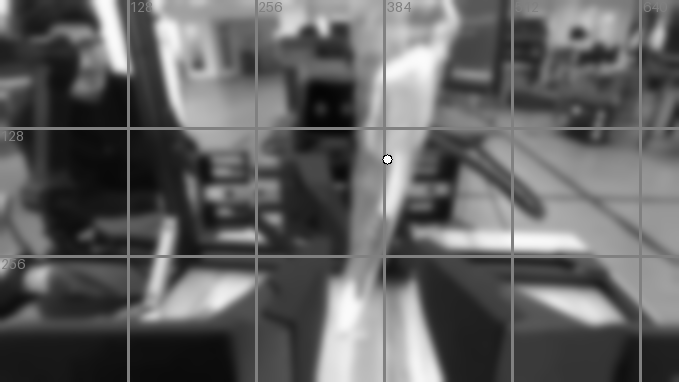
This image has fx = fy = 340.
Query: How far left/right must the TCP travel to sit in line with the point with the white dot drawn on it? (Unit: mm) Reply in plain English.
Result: Measured left/right from the fingertips, the point with the white dot drawn on it sits 3 mm to the right.
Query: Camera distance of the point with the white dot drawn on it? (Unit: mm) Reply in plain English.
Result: In this image, the depth of the point with the white dot drawn on it is roughly 98 mm.
